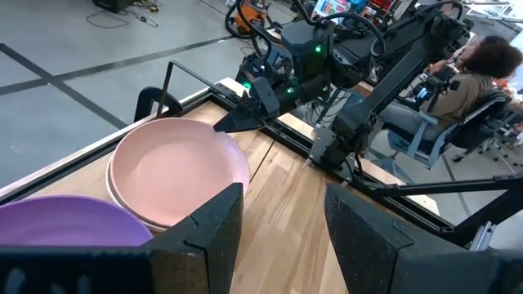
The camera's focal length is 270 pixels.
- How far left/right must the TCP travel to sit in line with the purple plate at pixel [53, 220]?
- 231 mm left.
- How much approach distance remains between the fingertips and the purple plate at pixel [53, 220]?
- Approx. 136 mm.
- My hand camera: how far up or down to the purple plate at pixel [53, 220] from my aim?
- 110 mm down.
